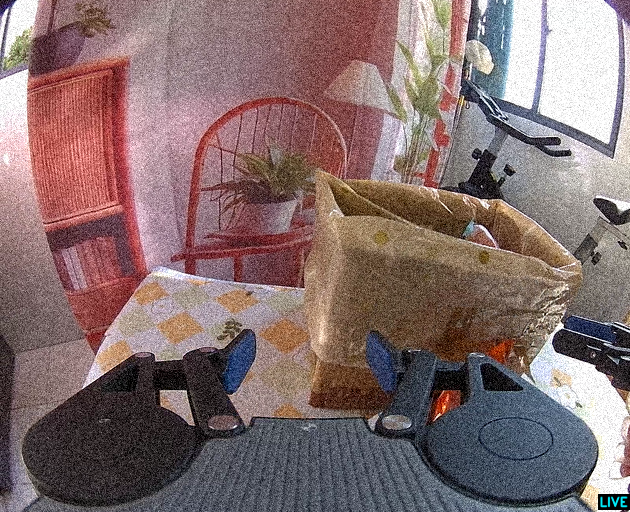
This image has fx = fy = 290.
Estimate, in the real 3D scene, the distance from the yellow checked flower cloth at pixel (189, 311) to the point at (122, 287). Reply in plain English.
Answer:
It comes to 252 mm.
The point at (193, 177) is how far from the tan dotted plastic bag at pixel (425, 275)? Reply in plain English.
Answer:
Just about 504 mm.
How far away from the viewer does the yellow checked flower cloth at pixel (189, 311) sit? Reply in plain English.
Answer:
Estimated at 432 mm.
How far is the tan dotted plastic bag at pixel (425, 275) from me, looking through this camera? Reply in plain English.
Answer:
Maybe 212 mm.
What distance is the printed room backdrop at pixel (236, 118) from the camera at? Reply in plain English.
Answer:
529 mm.
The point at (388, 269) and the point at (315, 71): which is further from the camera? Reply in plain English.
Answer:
The point at (315, 71) is further.
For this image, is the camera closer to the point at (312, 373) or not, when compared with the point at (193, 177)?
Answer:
Yes.
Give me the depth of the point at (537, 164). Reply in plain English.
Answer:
1038 mm or so.
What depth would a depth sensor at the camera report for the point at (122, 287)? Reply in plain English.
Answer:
552 mm.
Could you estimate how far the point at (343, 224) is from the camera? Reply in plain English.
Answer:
It's 205 mm away.
